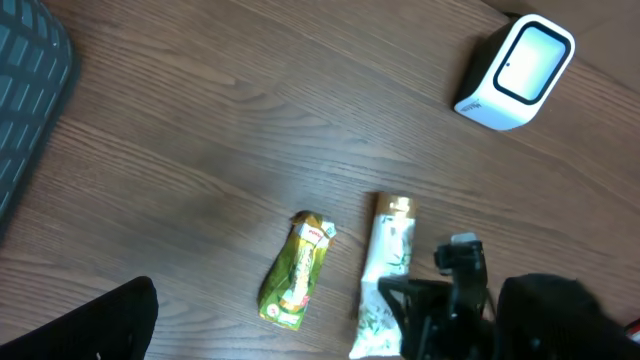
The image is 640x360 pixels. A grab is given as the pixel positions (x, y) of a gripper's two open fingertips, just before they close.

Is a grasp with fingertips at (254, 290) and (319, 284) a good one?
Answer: Yes

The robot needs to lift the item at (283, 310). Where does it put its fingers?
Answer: [[270, 255], [323, 281]]

